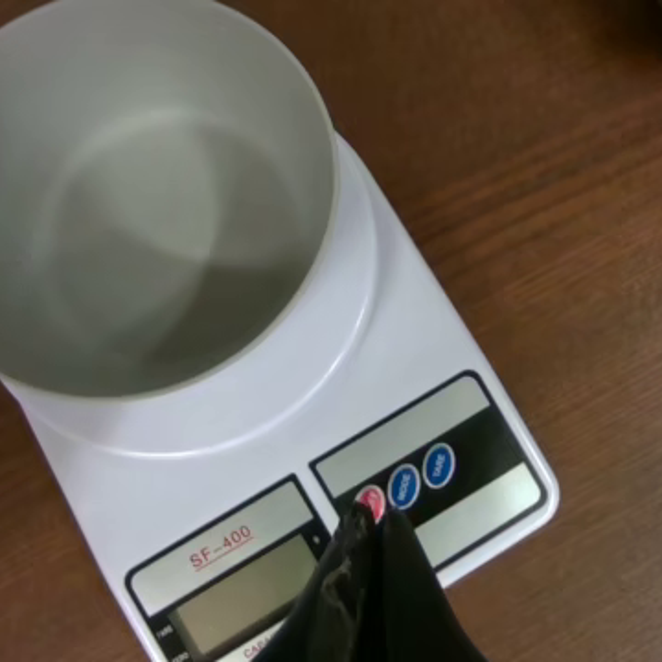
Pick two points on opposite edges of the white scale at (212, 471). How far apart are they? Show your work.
Physical span ~ 15.2 cm
Opposite edges: (92, 552), (461, 322)
Span in the image = sqrt((461 - 92)**2 + (552 - 322)**2) = 435 px
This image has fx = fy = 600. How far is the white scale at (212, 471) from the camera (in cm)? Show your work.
Distance = focal length * physical span / span in the image = 600 * 15.2 / 435 = 21.0 cm
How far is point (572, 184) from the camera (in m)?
0.25
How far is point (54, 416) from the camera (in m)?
0.20
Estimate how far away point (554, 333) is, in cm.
24.0
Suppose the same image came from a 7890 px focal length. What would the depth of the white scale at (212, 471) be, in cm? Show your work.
Distance = focal length * physical span / span in the image = 7890 * 15.2 / 435 = 275.7 cm
